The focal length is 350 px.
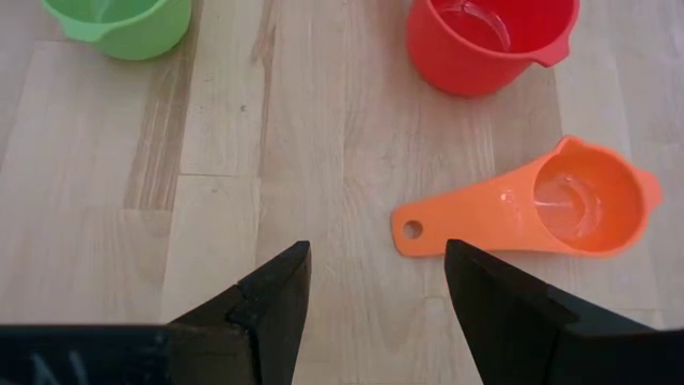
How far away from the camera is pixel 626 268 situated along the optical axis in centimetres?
20.1

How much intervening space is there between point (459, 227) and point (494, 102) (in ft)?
0.305

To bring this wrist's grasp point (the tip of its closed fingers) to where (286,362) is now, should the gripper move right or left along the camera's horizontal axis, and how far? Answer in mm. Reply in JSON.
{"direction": "left", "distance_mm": 24}

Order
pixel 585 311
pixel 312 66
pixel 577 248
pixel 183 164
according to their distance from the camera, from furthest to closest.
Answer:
pixel 312 66 → pixel 183 164 → pixel 577 248 → pixel 585 311

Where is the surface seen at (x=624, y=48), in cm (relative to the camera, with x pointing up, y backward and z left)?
(10.1, -23.8, -19.6)

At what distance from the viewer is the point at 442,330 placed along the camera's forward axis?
18.5 cm

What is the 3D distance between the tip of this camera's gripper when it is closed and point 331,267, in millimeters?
84

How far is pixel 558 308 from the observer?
0.062 m

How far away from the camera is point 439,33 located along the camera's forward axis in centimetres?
17.2

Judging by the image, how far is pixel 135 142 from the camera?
19.7 centimetres

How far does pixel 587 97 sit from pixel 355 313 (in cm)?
20.6

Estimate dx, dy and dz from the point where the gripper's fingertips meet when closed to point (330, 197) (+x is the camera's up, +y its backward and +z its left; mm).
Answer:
(16, -89, 18)

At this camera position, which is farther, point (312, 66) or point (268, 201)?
point (312, 66)

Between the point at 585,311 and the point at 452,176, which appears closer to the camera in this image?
the point at 585,311

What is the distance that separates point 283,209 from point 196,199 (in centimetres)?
4.9

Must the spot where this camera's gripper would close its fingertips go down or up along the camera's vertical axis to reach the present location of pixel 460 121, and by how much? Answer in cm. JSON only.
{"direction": "up", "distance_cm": 6.4}

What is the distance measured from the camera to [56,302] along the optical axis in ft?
0.574

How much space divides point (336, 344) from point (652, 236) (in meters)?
0.201

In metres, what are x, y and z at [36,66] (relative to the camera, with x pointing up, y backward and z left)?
(0.076, -0.204, 0.184)

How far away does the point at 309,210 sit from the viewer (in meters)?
0.195

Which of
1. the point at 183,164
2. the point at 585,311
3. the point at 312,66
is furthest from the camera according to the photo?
the point at 312,66

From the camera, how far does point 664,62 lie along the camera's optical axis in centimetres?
23.8

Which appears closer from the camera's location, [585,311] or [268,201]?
[585,311]

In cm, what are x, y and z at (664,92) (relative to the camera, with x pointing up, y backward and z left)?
(6.9, -23.2, -21.8)

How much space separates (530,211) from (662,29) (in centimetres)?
19.5

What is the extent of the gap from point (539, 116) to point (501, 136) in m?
0.031

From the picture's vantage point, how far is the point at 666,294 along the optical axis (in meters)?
0.199
